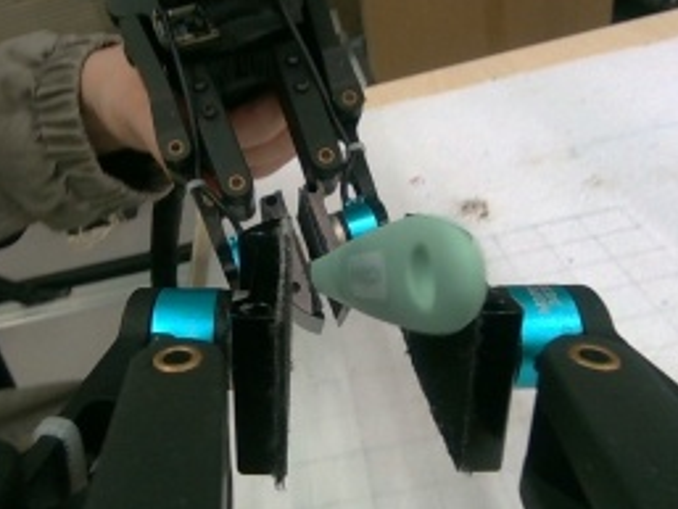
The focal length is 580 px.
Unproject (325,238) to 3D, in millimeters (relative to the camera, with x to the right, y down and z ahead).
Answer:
(-4, -5, 169)

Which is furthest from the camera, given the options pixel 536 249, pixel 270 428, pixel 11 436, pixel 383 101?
pixel 383 101

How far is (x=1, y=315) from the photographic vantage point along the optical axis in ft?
4.855

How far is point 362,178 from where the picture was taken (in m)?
0.183

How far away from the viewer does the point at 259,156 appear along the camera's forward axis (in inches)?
9.04

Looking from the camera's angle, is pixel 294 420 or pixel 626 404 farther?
pixel 294 420

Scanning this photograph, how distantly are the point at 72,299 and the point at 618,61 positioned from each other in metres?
1.394

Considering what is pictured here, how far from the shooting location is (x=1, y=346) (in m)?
1.378

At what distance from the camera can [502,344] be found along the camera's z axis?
0.080 m

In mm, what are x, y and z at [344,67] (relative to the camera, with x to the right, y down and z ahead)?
(1, -62, 189)

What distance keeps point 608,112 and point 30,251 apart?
68.08 inches

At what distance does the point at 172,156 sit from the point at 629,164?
0.295m

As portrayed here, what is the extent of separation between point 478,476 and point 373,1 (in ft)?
5.572

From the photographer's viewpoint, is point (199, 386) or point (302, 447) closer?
point (199, 386)

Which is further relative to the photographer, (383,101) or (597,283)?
(383,101)

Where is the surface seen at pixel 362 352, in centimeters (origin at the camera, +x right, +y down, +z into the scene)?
(1.1, 4.7, 28.0)

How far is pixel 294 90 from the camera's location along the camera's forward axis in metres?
0.184

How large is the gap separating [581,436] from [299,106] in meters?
0.142

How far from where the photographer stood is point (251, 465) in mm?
81

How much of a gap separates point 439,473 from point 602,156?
0.798 ft

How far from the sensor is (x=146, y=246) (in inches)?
62.61

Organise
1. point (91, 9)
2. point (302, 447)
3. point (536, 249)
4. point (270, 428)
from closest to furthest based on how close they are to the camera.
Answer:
point (270, 428) → point (302, 447) → point (536, 249) → point (91, 9)

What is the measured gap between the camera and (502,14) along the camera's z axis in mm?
1754
